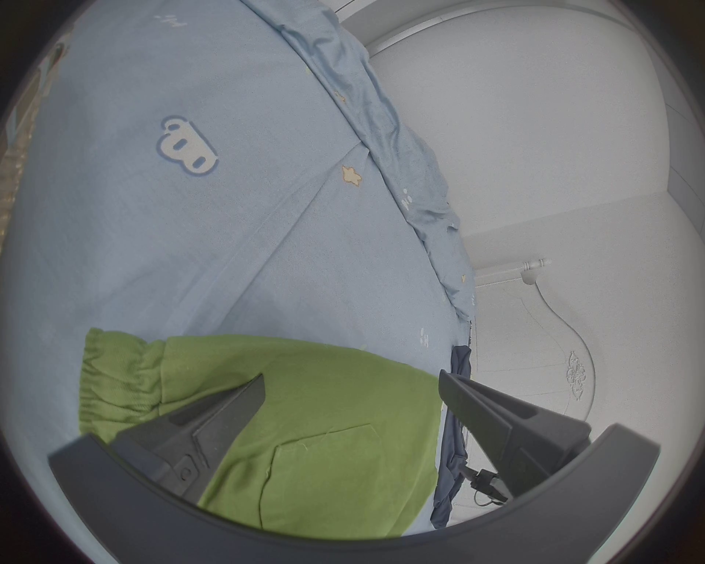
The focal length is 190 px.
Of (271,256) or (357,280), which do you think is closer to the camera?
(271,256)

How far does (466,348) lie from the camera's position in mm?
529

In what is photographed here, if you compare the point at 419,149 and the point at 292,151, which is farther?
the point at 419,149

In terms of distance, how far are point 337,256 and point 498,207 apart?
1.674 metres

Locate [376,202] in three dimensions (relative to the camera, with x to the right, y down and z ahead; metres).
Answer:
(0.039, -0.126, 0.283)

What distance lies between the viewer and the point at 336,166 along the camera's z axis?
0.211m

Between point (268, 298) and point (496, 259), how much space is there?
5.115 ft

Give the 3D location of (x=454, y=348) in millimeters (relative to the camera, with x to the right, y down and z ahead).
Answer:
(325, 209, 546)

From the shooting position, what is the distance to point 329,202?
0.189 m

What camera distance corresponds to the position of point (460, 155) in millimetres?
1045

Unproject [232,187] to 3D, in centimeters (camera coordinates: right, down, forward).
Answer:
(-8.1, -6.5, 10.8)

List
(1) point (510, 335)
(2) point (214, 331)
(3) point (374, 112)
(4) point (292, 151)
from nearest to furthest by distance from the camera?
(2) point (214, 331)
(4) point (292, 151)
(3) point (374, 112)
(1) point (510, 335)

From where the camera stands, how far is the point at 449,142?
0.999 m

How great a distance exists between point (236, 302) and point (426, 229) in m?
0.416

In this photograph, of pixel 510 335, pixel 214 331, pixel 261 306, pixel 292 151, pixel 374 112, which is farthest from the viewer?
pixel 510 335

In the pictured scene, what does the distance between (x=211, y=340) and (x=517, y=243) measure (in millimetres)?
1722

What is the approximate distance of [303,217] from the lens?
6.18 inches

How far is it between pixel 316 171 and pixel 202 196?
0.121 m

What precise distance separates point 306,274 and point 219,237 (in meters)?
0.070

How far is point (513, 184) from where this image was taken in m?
1.045

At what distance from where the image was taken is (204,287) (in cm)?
8.8

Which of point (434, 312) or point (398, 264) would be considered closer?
point (398, 264)

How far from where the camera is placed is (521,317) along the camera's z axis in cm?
81.9
